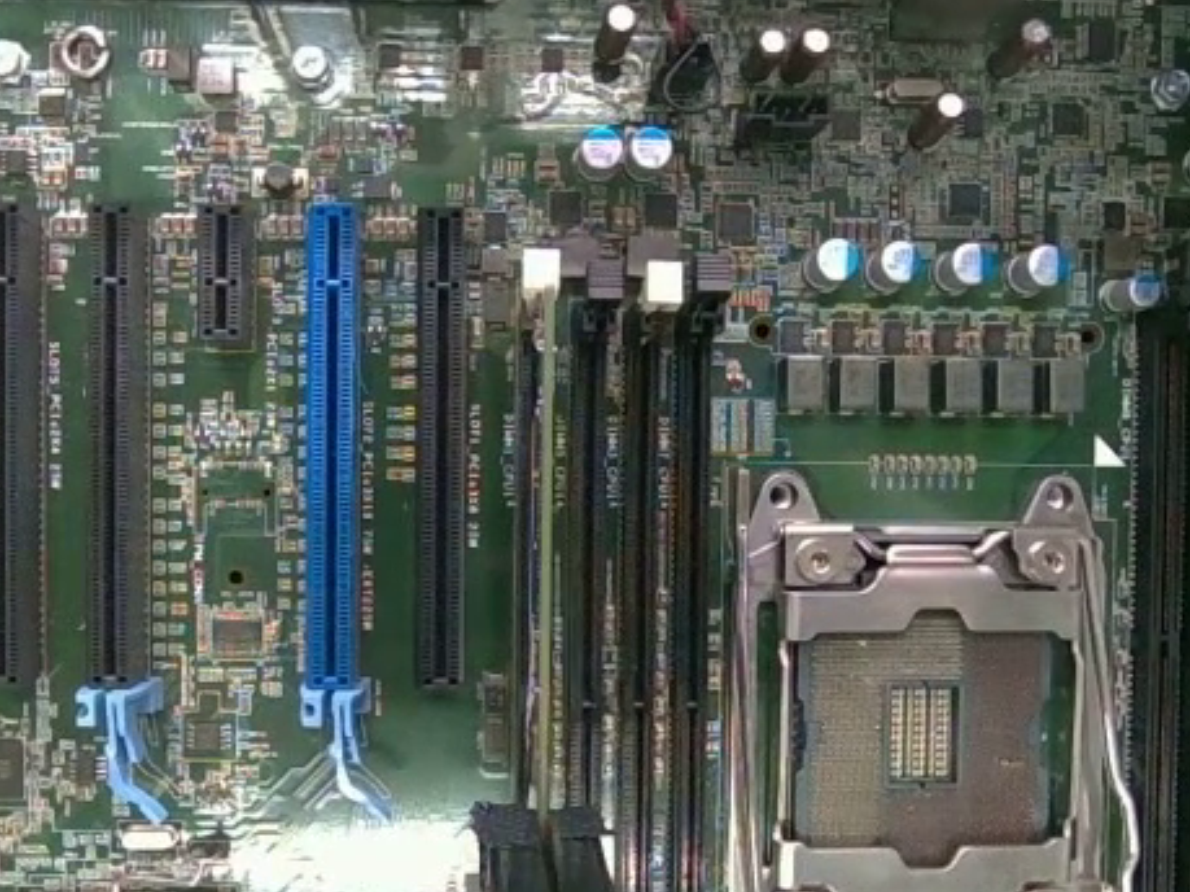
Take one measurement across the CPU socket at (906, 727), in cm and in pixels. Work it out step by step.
Physical span ≈ 7.7 cm
Edges: (727, 724), (1115, 732)
Span in pixels = sqrt((1115 - 727)^2 + (732 - 724)^2) = 388 px
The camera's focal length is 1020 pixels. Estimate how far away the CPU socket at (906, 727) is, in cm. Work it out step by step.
Depth = focal length * physical span / span in pixels = 1020 * 7.7 / 388 = 20.2 cm
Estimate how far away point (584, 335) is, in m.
0.196
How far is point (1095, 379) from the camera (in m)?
0.205
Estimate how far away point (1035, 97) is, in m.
0.203
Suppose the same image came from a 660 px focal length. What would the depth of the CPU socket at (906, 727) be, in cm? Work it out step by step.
Depth = focal length * physical span / span in pixels = 660 * 7.7 / 388 = 13.1 cm
